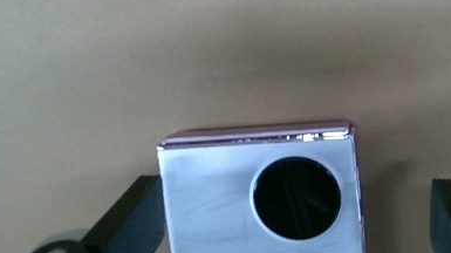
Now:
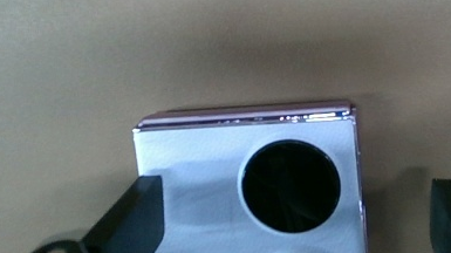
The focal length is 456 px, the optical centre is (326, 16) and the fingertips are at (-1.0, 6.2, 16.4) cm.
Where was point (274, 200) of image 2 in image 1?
[282, 210]
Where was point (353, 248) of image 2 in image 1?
out of view
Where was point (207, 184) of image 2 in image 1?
[223, 196]
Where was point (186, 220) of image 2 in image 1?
[204, 229]
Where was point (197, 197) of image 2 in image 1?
[214, 207]
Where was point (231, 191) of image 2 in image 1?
[244, 202]
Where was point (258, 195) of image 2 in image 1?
[267, 205]
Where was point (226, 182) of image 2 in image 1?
[239, 194]
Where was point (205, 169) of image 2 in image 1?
[221, 183]
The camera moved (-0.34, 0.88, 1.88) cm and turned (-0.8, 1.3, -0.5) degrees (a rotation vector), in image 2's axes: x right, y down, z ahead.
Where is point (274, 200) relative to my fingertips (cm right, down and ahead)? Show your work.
Same point in image 1: (282, 210)
Lens distortion: small
With the camera's turn undone = (282, 210) rotated by (0.8, -1.3, 0.5) degrees = (270, 203)
Disparity in x = 270 − 274 = -4 px, too small to triangulate
Depth ≈ 14.7 cm
Right of the camera = (x − centre x) × depth / focal length = (274 − 326) × 14.7 / 456 = -1.7 cm
Down from the camera = (y − centre y) × depth / focal length = (200 − 16) × 14.7 / 456 = 5.9 cm
From the fingertips = (right, down, depth) − fingertips = (-1.7, 5.9, 14.7) − (-1.0, 6.2, 16.4) = (-0.7, -0.3, -1.7) cm
Between the fingers? yes
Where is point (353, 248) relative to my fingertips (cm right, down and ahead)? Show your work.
Same point in image 1: out of view, so can't triangulate
Depth ≈ 14.8 cm
Right of the camera = (x − centre x) × depth / focal length = (353 − 326) × 14.8 / 456 = 0.9 cm
Down from the camera = (y − centre y) × depth / focal length = (248 − 16) × 14.8 / 456 = 7.5 cm
From the fingertips = (right, down, depth) − fingertips = (0.9, 7.5, 14.8) − (-1.0, 6.2, 16.4) = (1.9, 1.3, -1.6) cm
Between the fingers? maybe
